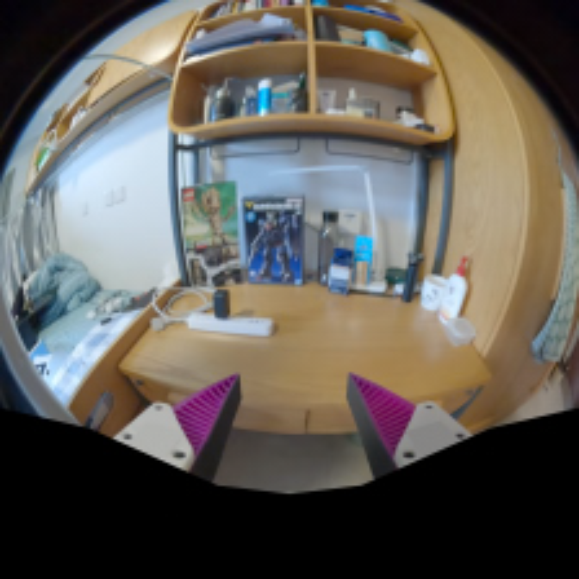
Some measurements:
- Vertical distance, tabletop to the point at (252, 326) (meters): 0.022
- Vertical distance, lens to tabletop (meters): 0.342
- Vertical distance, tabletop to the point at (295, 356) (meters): 0.000
